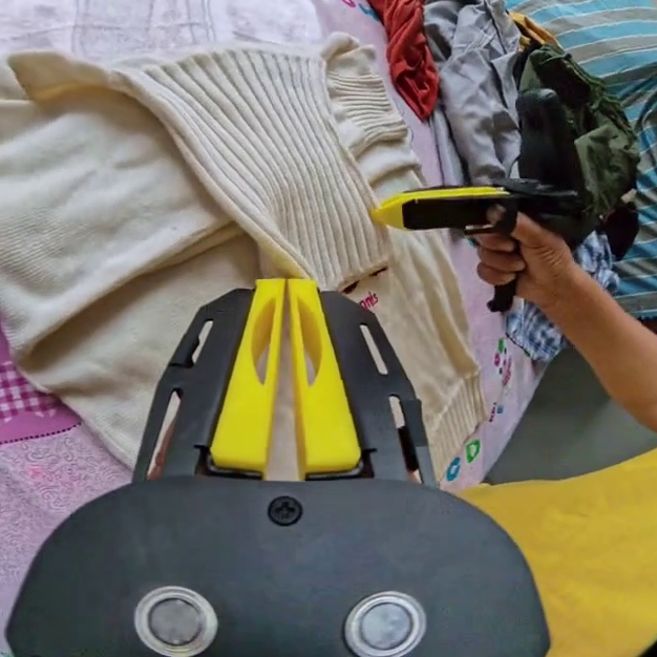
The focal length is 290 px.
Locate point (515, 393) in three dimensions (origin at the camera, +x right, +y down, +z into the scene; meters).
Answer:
(0.472, 0.170, 0.666)

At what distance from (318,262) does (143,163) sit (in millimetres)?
145

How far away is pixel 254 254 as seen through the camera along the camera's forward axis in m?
0.198

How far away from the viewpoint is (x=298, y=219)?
207 mm

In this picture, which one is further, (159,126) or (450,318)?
(450,318)

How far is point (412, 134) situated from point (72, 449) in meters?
0.519

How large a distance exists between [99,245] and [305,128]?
185 millimetres

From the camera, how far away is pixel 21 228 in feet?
0.301

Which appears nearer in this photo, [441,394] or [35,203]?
[35,203]

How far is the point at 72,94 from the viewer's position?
100 millimetres

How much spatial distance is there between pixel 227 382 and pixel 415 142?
0.433 meters

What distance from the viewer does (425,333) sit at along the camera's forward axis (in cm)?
35.8

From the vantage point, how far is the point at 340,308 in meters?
0.109

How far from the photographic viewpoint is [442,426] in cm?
39.8

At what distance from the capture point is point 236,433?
69 mm

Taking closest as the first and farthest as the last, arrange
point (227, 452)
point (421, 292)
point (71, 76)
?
1. point (227, 452)
2. point (71, 76)
3. point (421, 292)

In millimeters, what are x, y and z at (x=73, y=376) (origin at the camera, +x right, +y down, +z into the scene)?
(-148, 34, 132)

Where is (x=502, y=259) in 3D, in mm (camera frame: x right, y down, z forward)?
(147, -52, 223)

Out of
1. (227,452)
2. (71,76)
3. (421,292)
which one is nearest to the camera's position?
(227,452)

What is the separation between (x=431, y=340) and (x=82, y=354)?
36.0 centimetres

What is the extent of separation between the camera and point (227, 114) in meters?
0.165

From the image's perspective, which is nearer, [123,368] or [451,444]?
[123,368]

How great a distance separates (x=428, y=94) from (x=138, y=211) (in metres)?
0.480
